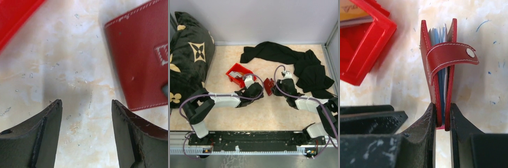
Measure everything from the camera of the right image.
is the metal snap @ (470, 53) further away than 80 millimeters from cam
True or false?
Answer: True
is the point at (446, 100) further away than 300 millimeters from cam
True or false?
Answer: False
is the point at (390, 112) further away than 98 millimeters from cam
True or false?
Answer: True
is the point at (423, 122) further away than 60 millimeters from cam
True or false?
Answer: True
